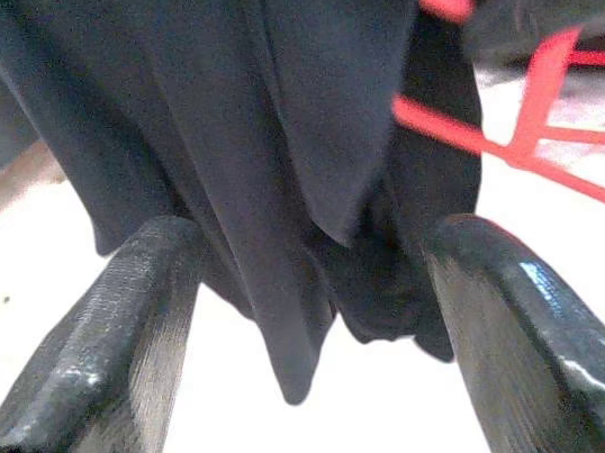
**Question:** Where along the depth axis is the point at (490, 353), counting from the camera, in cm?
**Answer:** 7.3 cm

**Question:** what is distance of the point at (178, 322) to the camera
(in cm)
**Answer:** 7.6 cm

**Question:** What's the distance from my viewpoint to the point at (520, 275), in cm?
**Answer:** 7.0 cm

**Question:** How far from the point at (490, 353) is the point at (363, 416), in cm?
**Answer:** 80.2 cm

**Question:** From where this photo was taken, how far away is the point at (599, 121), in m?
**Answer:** 1.148 m

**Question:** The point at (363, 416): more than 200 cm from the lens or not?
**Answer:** no

